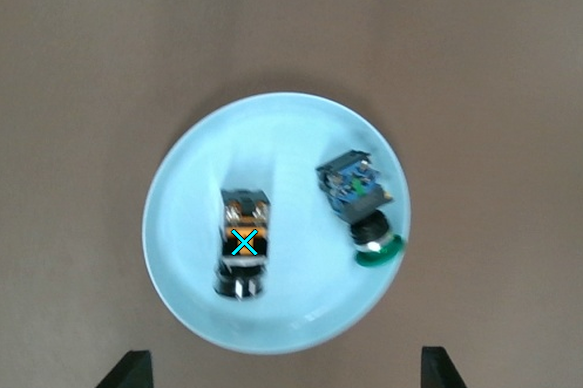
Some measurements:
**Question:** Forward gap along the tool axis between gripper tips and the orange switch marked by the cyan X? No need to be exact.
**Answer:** 12 cm

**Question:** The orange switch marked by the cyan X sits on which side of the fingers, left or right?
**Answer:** left

